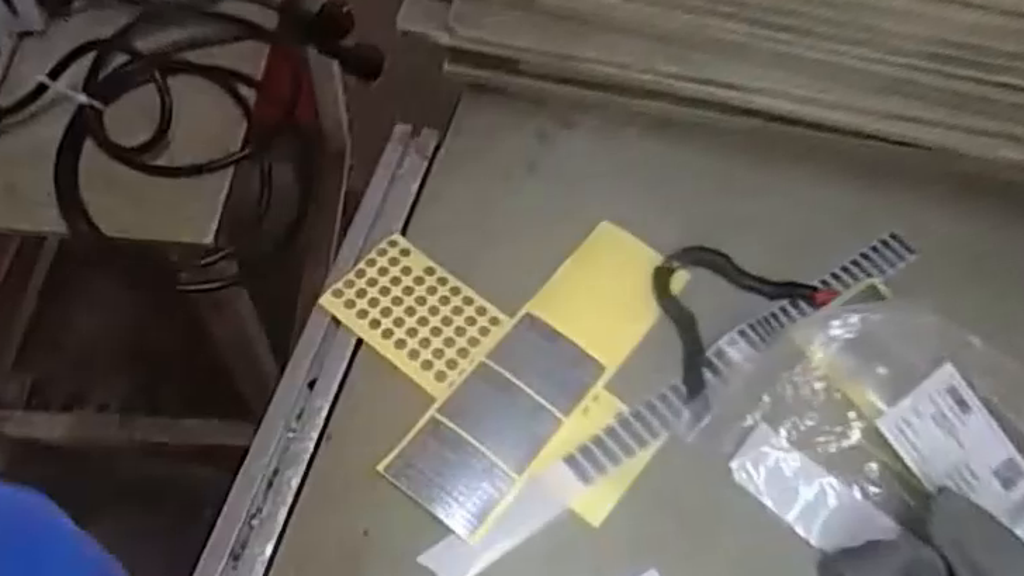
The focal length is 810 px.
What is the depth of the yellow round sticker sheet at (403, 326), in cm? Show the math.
Edge pixels: (356, 264), (477, 362)
Actual span ≈ 11.8 cm
Span in pixels = √((477 − 356)² + (362 − 264)²) = 156 px
Depth = focal length × actual span ÷ span in pixels = 810 × 11.8 ÷ 156 = 61.3 cm
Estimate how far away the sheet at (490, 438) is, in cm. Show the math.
Edge pixels: (570, 340), (421, 507)
Actual span ≈ 15.6 cm
Span in pixels = √((570 − 421)² + (507 − 340)²) = 224 px
Depth = focal length × actual span ÷ span in pixels = 810 × 15.6 ÷ 224 = 56.4 cm
